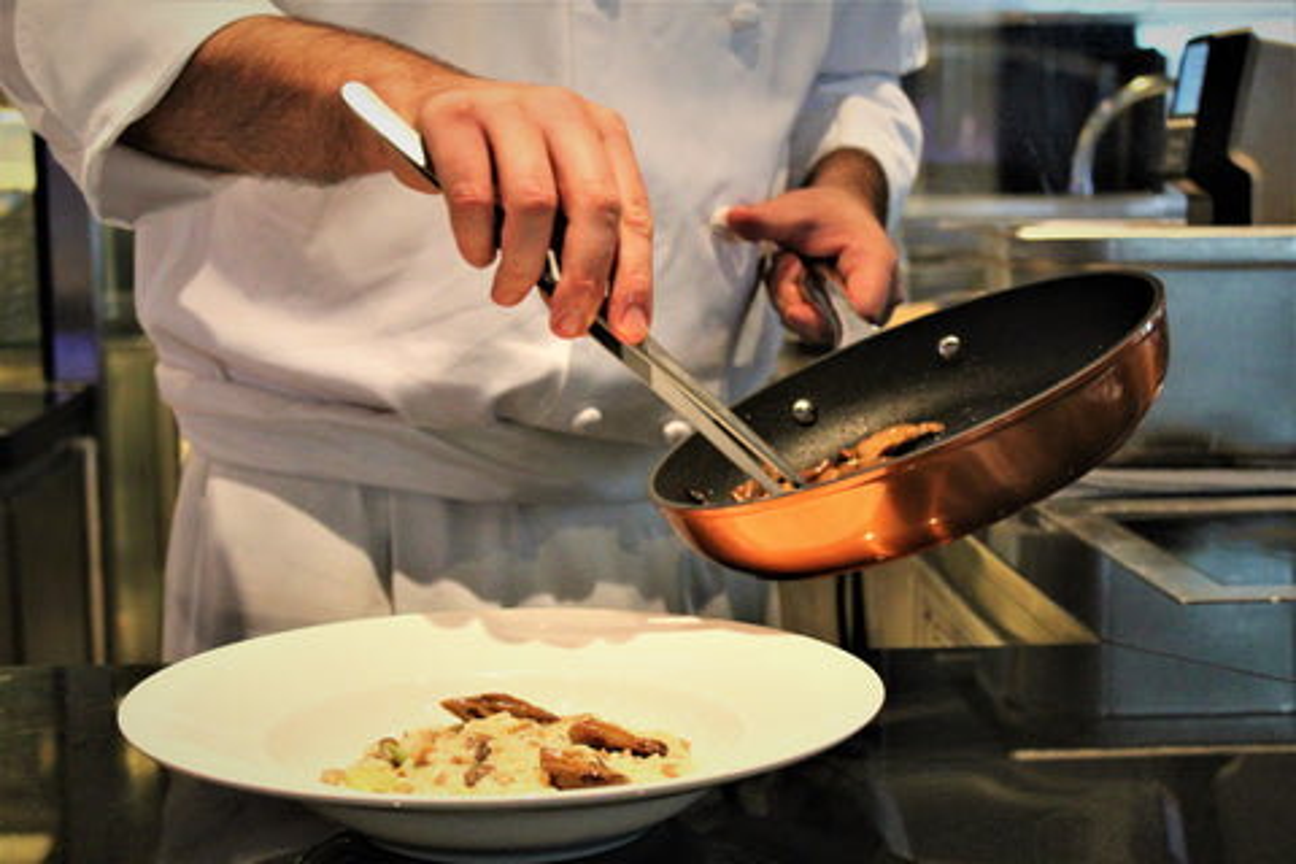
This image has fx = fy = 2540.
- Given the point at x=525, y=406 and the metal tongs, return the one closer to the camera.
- the metal tongs
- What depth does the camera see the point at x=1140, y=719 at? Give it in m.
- 1.182 metres
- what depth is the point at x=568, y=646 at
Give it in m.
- 1.160 metres
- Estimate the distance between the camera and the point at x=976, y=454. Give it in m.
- 1.065 metres
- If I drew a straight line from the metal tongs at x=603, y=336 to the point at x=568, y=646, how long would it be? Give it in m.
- 0.159 metres
